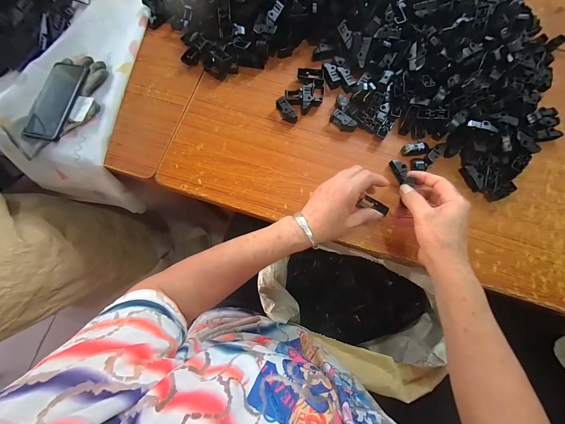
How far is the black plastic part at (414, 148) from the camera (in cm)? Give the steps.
Edges: (400, 151), (429, 146)
True size across the view ~ 5.2 cm
Apparent size = sqrt((429 - 400)**2 + (151 - 146)**2) = 29 px
Focal length ~ 250 px
Depth = focal length * true size / apparent size = 250 * 5.2 / 29 = 44.8 cm
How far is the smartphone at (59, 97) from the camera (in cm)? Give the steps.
Edges: (73, 63), (38, 139)
True size across the view ~ 16.0 cm
Apparent size = sqrt((73 - 38)**2 + (139 - 63)**2) = 84 px
Depth = focal length * true size / apparent size = 250 * 16.0 / 84 = 47.6 cm
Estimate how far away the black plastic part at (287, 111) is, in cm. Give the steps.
Edges: (278, 98), (294, 123)
True size across the view ~ 5.6 cm
Apparent size = sqrt((294 - 278)**2 + (123 - 98)**2) = 30 px
Depth = focal length * true size / apparent size = 250 * 5.6 / 30 = 46.7 cm
